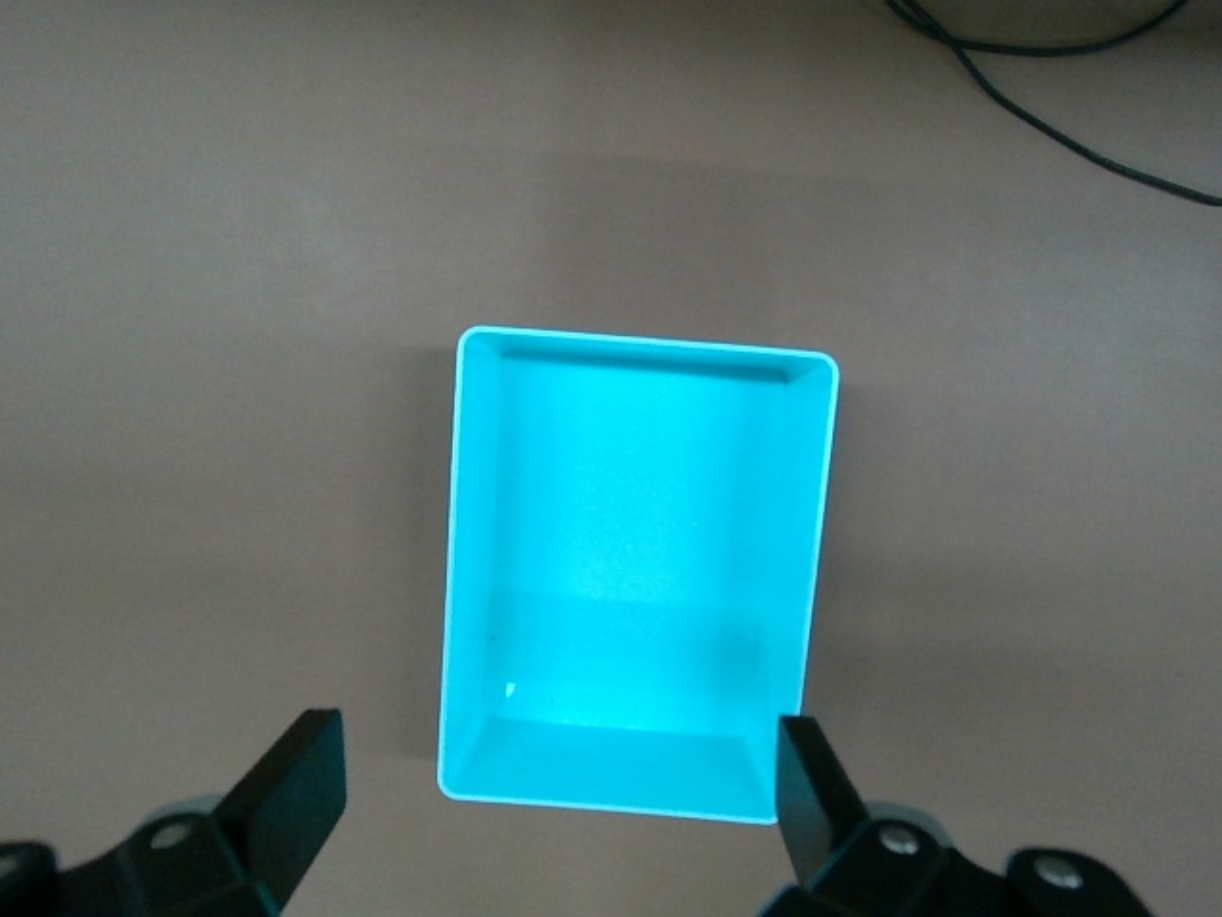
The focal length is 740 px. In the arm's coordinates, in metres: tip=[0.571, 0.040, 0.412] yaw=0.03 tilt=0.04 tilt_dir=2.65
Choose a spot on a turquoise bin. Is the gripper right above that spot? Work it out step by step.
Turquoise bin: at (638, 478)
Where the gripper would land: (615, 486)
Error right in the picture ≈ 0.018 m
Error up in the picture ≈ 0.005 m
Picture right, in the arm's axes = (cos(yaw), sin(yaw)) = (cos(0.03), sin(0.03)) = (1.000, 0.030)
Picture up, in the arm's axes = (-sin(yaw), cos(yaw)) = (-0.030, 1.000)
Move = error right × picture right + error up × picture up = 0.018 × (1.000, 0.030) + 0.005 × (-0.030, 1.000) = (0.018, 0.006) m
Target = tip + move = (0.571, 0.040) + (0.018, 0.006) = (0.589, 0.046) m
Length of the move = √(0.018² + 0.006²) = 0.019 m
Lined up (within 0.02 m)? 0.019 < 0.02, so yes
